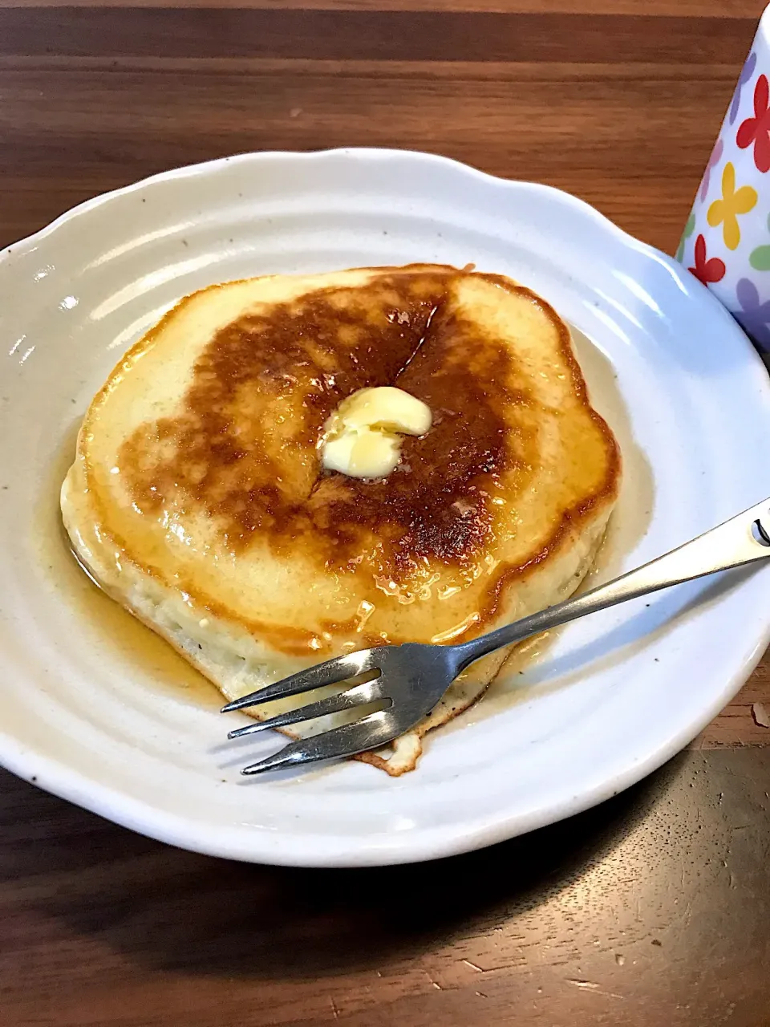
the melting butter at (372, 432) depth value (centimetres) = 28.2
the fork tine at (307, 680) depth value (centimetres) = 24.5
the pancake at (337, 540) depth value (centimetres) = 26.4
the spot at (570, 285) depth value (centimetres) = 33.1
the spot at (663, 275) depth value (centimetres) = 31.6
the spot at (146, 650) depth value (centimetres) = 27.0
